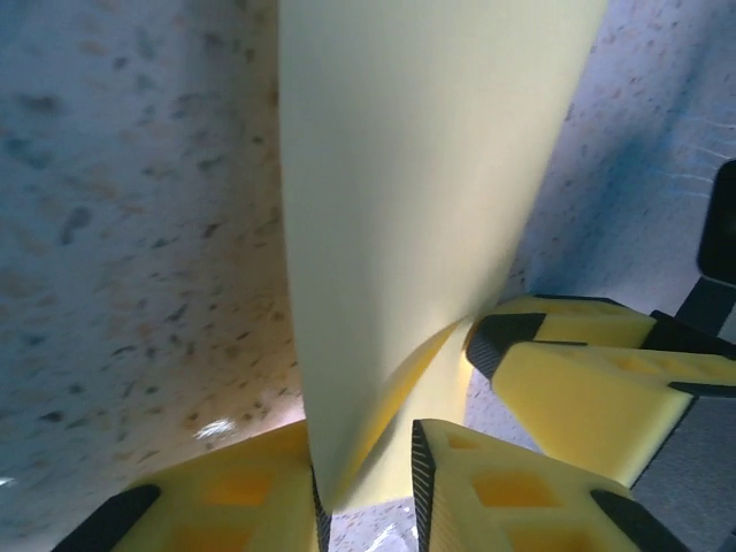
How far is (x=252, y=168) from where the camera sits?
0.065 metres

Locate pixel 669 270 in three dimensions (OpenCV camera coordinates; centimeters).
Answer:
(24.3, -0.4, 35.7)

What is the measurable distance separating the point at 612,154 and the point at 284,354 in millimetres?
136

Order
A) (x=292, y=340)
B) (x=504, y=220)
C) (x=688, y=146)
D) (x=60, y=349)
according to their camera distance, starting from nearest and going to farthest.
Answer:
(x=60, y=349) < (x=292, y=340) < (x=504, y=220) < (x=688, y=146)

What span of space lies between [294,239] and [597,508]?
0.059 meters

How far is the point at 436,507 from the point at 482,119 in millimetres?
74

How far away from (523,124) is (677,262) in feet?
1.113

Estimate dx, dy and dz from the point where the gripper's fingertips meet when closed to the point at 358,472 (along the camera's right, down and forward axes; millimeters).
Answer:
(-3, 8, 2)

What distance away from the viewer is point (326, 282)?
0.080 m

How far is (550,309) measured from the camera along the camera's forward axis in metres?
0.147

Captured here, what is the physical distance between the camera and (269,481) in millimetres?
68

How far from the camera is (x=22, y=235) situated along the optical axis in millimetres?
50

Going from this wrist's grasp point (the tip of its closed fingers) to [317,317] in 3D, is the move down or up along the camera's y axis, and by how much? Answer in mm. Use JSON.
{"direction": "up", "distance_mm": 27}

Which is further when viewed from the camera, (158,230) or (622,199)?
(622,199)

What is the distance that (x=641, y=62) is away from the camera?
0.137 metres

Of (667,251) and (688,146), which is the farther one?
(667,251)

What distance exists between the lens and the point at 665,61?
0.489ft

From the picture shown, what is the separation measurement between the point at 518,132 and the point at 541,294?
0.269 feet

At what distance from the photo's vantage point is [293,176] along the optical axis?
2.73 inches

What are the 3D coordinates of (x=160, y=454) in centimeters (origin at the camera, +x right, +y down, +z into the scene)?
(-3.8, 3.2, 8.0)

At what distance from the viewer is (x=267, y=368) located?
0.089m

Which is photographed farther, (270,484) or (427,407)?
(427,407)

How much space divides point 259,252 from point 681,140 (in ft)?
0.714

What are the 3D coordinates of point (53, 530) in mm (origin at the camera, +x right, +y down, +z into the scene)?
(-51, 42, 72)

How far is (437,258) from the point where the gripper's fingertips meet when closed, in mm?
42

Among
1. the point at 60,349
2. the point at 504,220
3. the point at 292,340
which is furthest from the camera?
the point at 504,220

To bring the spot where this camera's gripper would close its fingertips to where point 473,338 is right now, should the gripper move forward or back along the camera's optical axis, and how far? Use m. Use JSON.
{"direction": "forward", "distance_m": 0.040}
